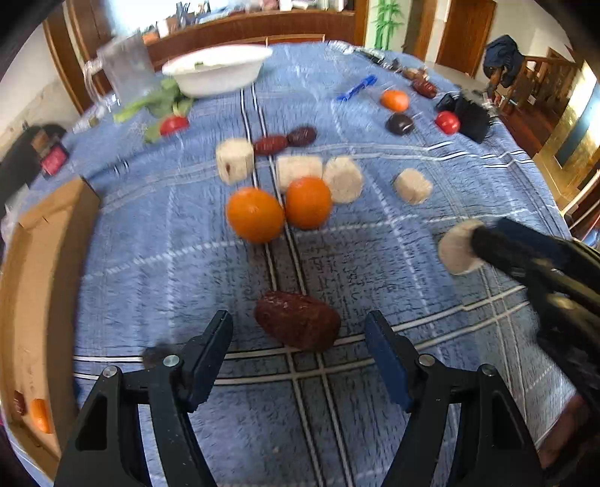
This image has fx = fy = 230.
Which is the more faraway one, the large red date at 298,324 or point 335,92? point 335,92
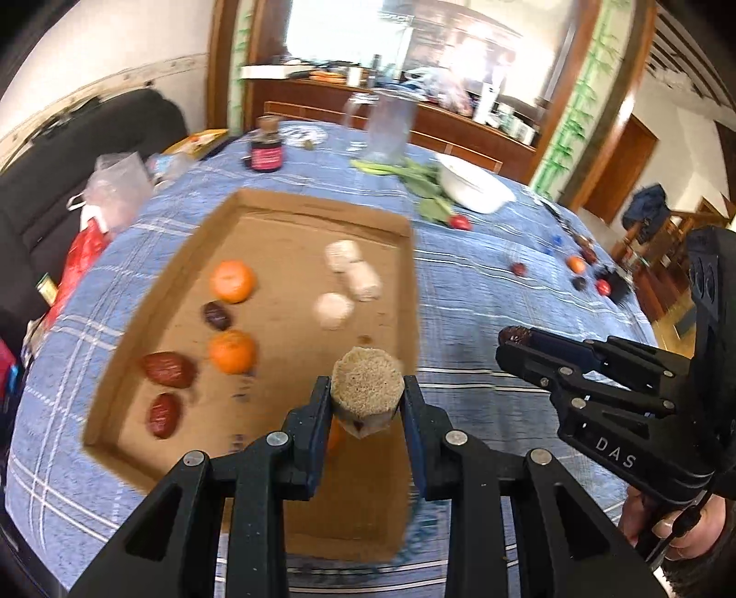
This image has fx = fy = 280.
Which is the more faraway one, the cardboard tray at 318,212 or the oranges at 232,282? cardboard tray
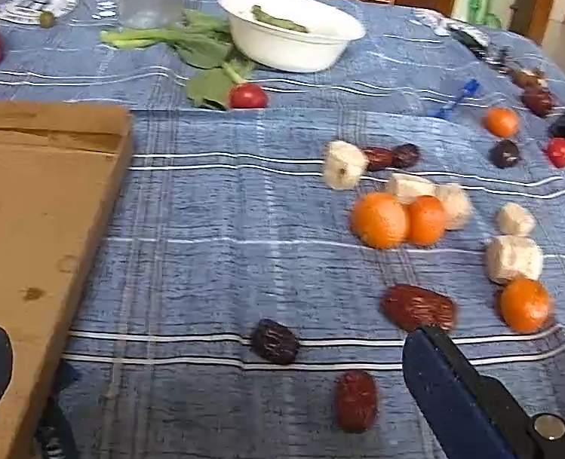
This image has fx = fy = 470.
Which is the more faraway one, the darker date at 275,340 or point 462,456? darker date at 275,340
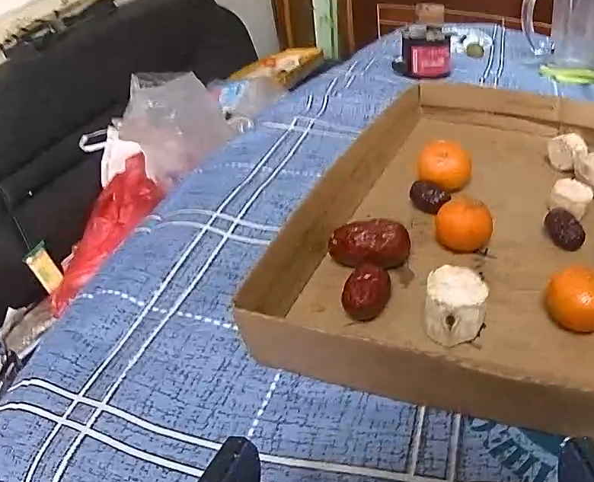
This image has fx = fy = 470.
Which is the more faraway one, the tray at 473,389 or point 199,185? point 199,185
